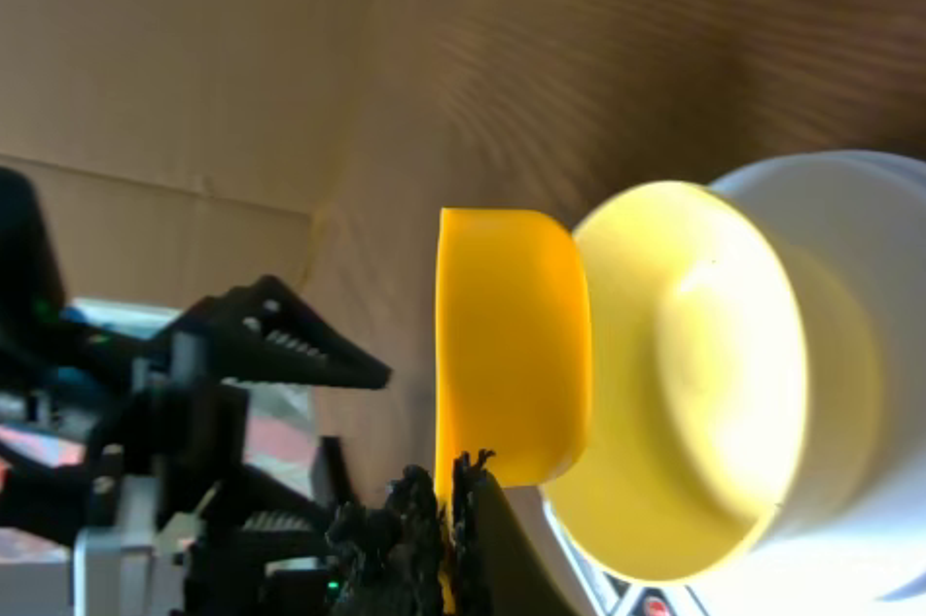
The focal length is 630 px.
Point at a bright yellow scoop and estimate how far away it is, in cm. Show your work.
Location: (512, 292)
Endpoints: (513, 210), (513, 484)
Size in the image = 484 - 210 = 274 px
Real size ≈ 5.5 cm
Depth = focal length * real size / size in the image = 630 * 5.5 / 274 = 12.6 cm
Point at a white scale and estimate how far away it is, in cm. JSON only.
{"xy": [905, 572], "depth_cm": 16.2}
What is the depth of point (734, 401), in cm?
20.8
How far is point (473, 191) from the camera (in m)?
0.509
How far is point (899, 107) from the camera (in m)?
0.213
